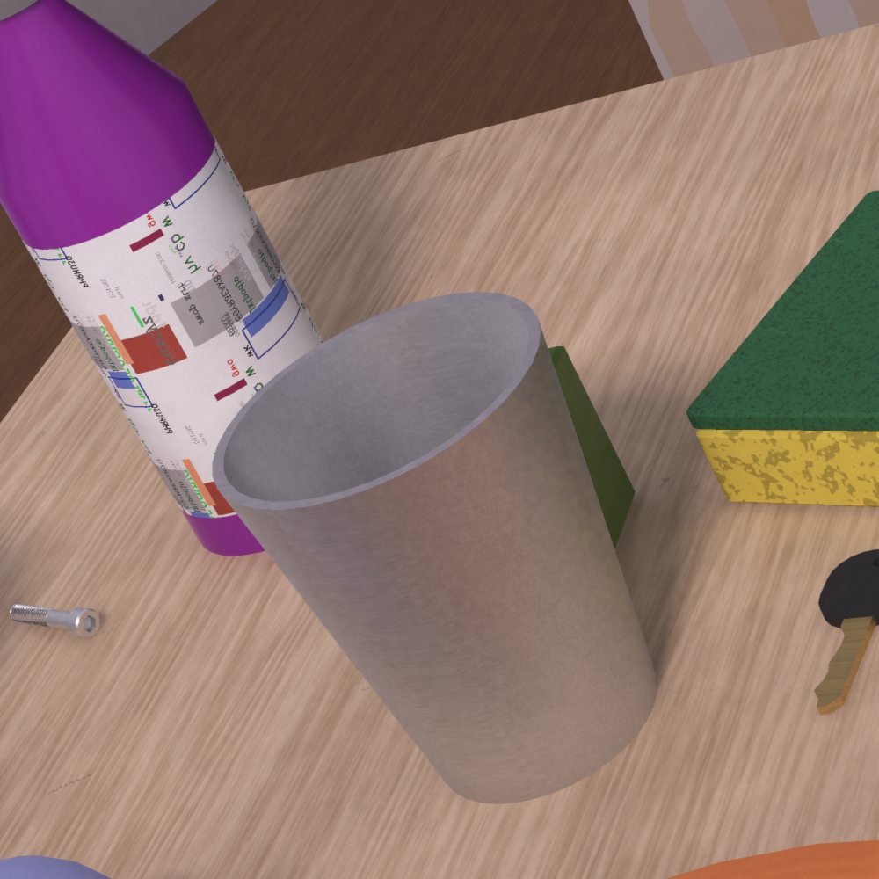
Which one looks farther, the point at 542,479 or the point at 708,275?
the point at 708,275

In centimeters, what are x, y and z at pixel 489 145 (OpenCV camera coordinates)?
(1.9, -11.0, 102.0)

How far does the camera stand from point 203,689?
777 mm

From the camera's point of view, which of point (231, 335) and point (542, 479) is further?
point (231, 335)

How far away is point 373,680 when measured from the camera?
658 millimetres

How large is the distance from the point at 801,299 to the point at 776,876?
8.48 inches

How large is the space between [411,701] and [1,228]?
3.01 m

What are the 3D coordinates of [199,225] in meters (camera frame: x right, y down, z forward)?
(-0.069, -0.062, 0.787)

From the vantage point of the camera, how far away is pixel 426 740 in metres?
0.66

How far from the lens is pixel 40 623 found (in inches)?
33.28

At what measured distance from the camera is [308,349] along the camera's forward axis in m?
0.82

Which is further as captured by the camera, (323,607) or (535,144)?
(535,144)

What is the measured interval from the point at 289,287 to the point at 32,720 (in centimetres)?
14.9

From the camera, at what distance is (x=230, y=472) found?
650 mm

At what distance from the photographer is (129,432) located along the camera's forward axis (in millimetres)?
946

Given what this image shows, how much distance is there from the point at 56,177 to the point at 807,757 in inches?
11.03

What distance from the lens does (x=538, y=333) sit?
24.93 inches
